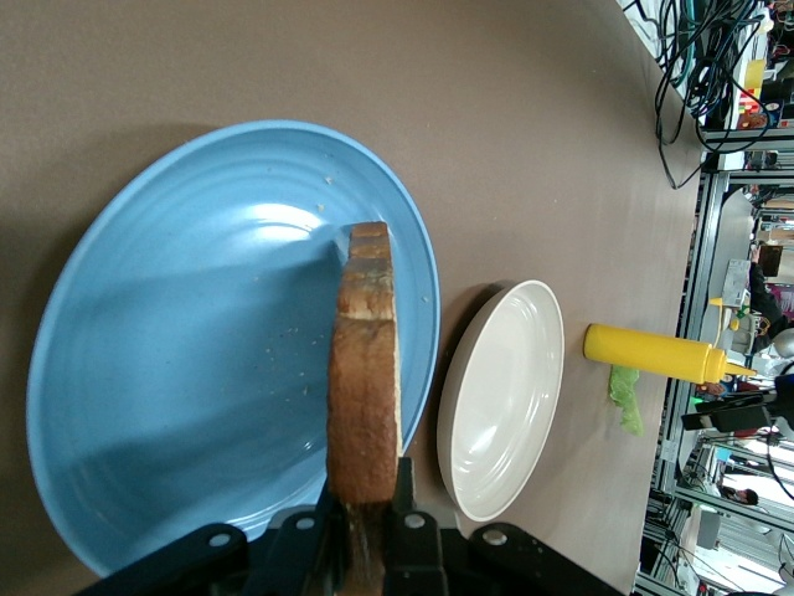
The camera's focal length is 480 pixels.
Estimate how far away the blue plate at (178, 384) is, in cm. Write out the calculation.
Actual size ~ 18.9 cm
Edges: (30, 452), (421, 221)
Apparent size = sqrt((421 - 30)**2 + (452 - 221)**2) = 454 px
Distance = focal length * actual size / apparent size = 480 * 18.9 / 454 = 20.0 cm
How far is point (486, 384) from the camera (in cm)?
40.3
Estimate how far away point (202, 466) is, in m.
0.200
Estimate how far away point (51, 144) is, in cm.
14.9
